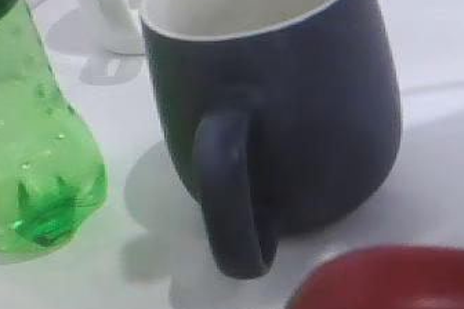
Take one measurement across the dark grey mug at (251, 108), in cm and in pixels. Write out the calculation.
Real size ≈ 8.5 cm
Endpoints: (163, 133), (394, 69)
Size in the image = √((394 - 163)² + (133 - 69)²) = 240 px
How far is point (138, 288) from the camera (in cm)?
24.9
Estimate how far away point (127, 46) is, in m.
0.388
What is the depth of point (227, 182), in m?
0.192
